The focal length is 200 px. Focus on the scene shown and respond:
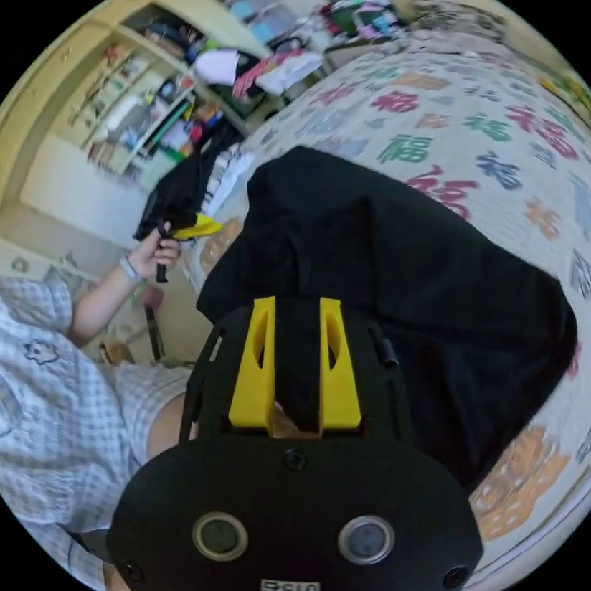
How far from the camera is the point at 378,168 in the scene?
0.30m

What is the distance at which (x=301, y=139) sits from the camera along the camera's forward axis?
0.46 meters

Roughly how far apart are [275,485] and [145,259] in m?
0.48

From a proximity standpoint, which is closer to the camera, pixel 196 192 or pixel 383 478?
pixel 383 478

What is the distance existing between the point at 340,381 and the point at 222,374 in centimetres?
4.6

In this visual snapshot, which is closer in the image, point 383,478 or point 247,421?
point 383,478

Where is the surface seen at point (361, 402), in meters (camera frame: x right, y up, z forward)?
(0.023, -0.037, 0.062)

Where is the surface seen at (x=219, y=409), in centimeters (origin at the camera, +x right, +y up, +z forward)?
(-2.7, -3.9, 6.0)

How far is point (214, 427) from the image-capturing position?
0.05 m

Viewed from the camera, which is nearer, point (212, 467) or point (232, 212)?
point (212, 467)

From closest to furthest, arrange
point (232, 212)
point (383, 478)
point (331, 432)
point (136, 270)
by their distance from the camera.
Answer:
point (383, 478) → point (331, 432) → point (136, 270) → point (232, 212)

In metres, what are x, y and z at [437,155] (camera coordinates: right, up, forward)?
(0.241, 0.242, 0.245)

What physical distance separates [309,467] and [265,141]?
2.546 ft

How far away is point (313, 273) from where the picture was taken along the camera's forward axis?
28.5 centimetres

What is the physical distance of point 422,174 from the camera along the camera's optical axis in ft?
0.83

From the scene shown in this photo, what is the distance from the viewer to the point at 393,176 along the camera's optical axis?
280mm

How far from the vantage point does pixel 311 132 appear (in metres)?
0.45

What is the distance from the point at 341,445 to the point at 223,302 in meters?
0.37

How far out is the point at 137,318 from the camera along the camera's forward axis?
1510 mm

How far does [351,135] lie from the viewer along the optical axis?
364mm

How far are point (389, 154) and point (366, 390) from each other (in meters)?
0.40

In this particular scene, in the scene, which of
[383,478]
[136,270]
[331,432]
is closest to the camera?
[383,478]

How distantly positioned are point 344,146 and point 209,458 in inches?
19.92
